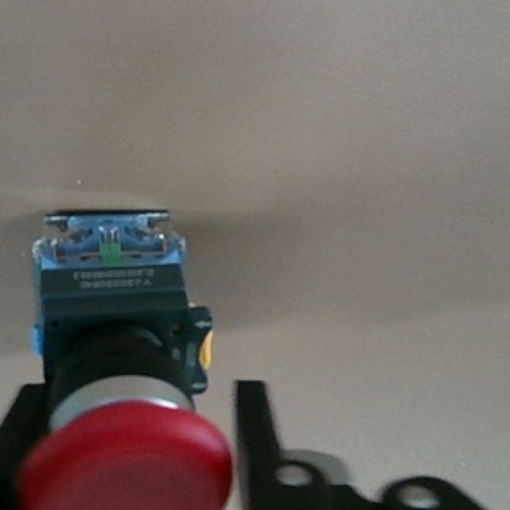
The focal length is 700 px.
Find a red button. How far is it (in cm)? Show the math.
Position in the image: (125, 483)
Edge pixels: (20, 483), (229, 483)
Span in pixels = 229 - 20 = 209 px
Actual span ≈ 3.7 cm
Distance from the camera = focal length · actual span / span in pixels = 700 · 3.7 / 209 = 12.4 cm
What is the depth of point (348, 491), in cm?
11.9
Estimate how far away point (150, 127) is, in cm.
17.4
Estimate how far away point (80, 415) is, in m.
0.12
